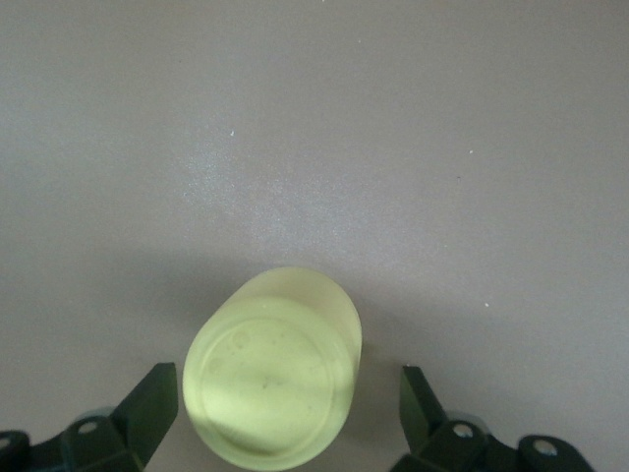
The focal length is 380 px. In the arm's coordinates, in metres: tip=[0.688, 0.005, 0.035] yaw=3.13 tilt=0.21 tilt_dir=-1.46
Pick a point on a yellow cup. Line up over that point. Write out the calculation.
Yellow cup: pixel (271, 366)
Where the gripper would land: (291, 376)
Offset right in the image: about -0.002 m
Offset up in the image: about 0.015 m
Image right, in the arm's axes = (cos(yaw), sin(yaw)) = (cos(3.13), sin(3.13)) = (-1.000, 0.012)
Image up, in the arm's axes = (-sin(yaw), cos(yaw)) = (-0.012, -1.000)
Move = offset right * image right + offset up * image up = -0.002 * (-1.000, 0.012) + 0.015 * (-0.012, -1.000) = (0.002, -0.015) m
Goal = tip + move = (0.688, 0.005) + (0.002, -0.015) = (0.690, -0.010) m
Distance to move = sqrt(0.002^2 + (-0.015)^2) = 0.015 m
Lined up before the move (within 0.02 m)? 0.015 < 0.02, so yes
